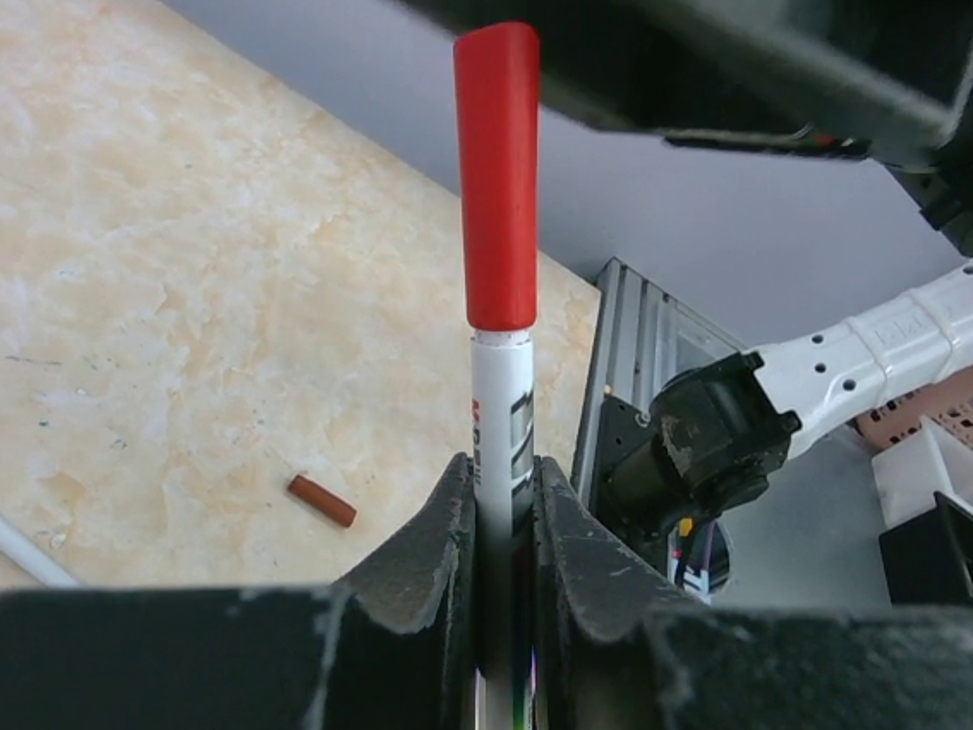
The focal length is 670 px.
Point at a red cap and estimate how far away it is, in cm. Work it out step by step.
Location: (498, 55)
Edges: (496, 24), (496, 330)
Size in pixels = 330 − 24 = 306 px
True size ≈ 4.1 cm
Distance = focal length × true size ÷ size in pixels = 670 × 4.1 ÷ 306 = 9.0 cm
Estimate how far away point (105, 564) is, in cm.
31.6
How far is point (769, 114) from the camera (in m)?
0.130
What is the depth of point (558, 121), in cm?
64.0
